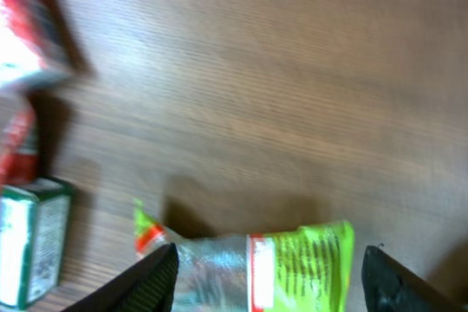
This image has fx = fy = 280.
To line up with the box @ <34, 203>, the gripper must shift left.
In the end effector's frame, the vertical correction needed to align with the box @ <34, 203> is 1.4 in down.
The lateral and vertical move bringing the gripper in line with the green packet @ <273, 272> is 0.1 in right and 2.5 in down.
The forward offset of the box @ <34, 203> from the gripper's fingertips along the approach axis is 3.3 in.
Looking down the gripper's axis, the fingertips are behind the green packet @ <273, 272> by 2.1 in.
